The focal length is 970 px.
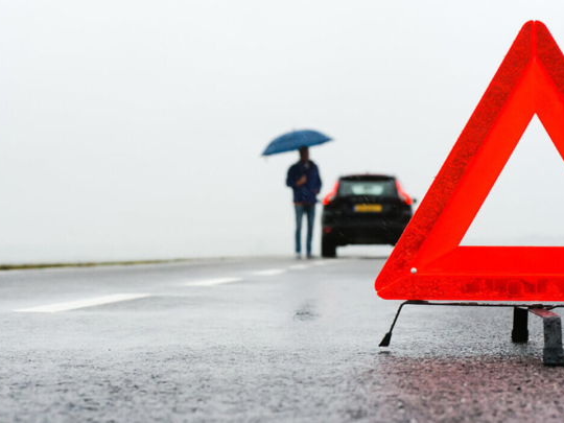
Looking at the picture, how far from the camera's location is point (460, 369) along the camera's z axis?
360 centimetres

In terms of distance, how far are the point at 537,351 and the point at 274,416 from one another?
187cm

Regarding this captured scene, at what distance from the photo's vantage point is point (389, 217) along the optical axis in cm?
1858

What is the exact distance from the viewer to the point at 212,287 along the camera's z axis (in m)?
8.95

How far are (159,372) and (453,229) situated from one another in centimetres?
143

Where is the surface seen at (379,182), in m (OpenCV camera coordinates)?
(1.91, -0.57, 18.91)

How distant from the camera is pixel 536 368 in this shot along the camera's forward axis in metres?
3.65

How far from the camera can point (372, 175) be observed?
1894cm

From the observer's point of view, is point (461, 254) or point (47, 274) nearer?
point (461, 254)

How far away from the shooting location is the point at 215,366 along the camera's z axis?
3695 mm

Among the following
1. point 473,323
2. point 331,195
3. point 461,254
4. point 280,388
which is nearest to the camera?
point 280,388

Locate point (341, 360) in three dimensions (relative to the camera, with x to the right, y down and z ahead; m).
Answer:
(0.23, 0.59, 3.84)

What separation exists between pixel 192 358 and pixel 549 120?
1845 millimetres

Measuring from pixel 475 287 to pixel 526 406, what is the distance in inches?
46.6

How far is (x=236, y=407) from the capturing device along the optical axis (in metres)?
2.83

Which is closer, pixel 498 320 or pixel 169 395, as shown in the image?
pixel 169 395

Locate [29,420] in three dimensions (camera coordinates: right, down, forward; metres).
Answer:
(-0.69, 0.58, 2.67)

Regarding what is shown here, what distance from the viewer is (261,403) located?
114 inches

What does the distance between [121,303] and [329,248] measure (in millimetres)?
12667

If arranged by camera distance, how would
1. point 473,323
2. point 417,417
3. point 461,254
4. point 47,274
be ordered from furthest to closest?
point 47,274 → point 473,323 → point 461,254 → point 417,417

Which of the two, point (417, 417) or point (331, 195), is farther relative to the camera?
point (331, 195)

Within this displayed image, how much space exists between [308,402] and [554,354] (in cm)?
122

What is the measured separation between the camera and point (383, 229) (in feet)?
61.0
